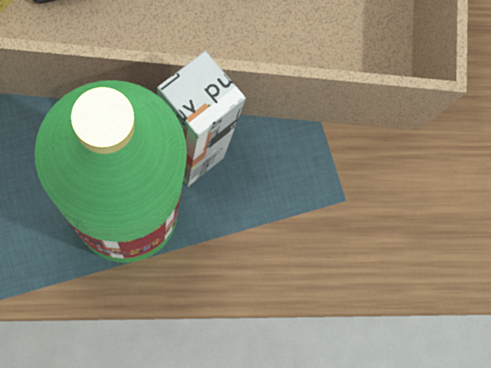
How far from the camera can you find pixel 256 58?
74.2 centimetres

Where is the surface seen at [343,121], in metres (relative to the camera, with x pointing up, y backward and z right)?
(0.056, -0.734, 0.088)

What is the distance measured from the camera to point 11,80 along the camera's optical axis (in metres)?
0.675

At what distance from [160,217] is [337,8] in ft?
1.107

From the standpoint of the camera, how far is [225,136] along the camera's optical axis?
0.622m

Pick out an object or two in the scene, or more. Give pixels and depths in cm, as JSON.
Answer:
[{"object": "box", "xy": [203, 112], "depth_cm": 53.6}]

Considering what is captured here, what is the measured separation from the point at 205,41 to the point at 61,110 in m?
0.300

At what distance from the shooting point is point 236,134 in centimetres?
72.9

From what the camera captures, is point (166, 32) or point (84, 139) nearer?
point (84, 139)

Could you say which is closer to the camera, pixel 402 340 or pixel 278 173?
pixel 278 173

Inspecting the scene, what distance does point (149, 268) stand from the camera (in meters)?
0.700

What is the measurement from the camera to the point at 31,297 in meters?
0.685

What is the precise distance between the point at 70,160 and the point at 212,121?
125 millimetres

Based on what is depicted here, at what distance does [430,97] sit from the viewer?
65.0cm

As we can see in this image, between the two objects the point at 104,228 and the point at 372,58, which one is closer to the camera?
the point at 104,228

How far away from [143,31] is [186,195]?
15.5 cm

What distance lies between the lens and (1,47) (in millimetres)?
599

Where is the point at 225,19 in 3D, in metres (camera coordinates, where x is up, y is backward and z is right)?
(0.150, -0.746, -0.019)
